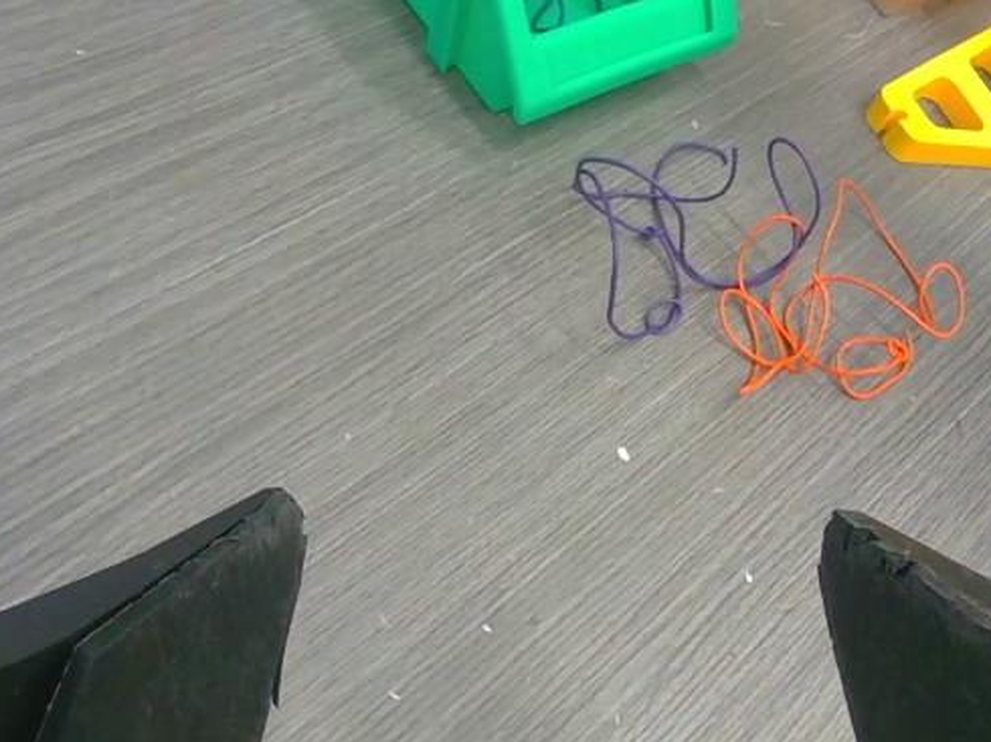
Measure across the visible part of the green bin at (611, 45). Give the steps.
Physical size ≈ 13.5 cm
Opposite edges: (425, 30), (737, 30)
Size in pixels = 737 − 425 = 312 px
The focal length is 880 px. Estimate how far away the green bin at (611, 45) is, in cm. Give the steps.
Depth = focal length × physical size ÷ size in pixels = 880 × 13.5 ÷ 312 = 38.1 cm
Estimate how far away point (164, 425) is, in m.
0.28
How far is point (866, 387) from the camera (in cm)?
36.2
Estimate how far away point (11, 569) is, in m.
0.25
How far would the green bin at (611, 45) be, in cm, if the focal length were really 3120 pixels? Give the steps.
Depth = focal length × physical size ÷ size in pixels = 3120 × 13.5 ÷ 312 = 135.0 cm
